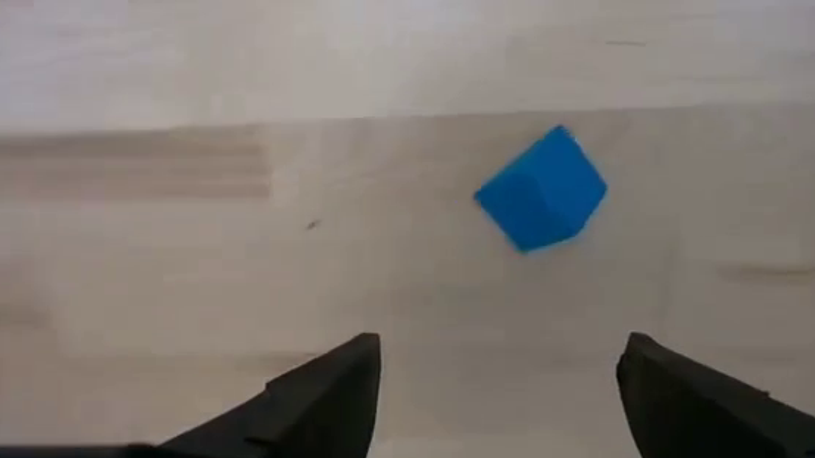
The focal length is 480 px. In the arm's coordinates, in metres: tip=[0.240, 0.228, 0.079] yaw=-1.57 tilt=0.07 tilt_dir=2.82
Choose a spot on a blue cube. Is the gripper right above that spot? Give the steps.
Blue cube: at (542, 187)
Going straight down, the gripper lands at: (490, 230)
Gap right in the picture ≈ 0.017 m
Gap up in the picture ≈ 0.018 m
Picture right, in the arm's axes = (cos(yaw), sin(yaw)) = (cos(-1.57), sin(-1.57)) = (0.001, -1.000)
Picture up, in the arm's axes = (-sin(yaw), cos(yaw)) = (1.000, 0.001)
Move = gap right * picture right + gap up * picture up = 0.017 * (0.001, -1.000) + 0.018 * (1.000, 0.001) = (0.018, -0.017) m
Goal = tip + move = (0.240, 0.228) + (0.018, -0.017) = (0.258, 0.211) m
Distance to move = sqrt(0.018^2 + (-0.017)^2) = 0.025 m
Lined up (within 0.02 m)? 0.025 >= 0.02, so no
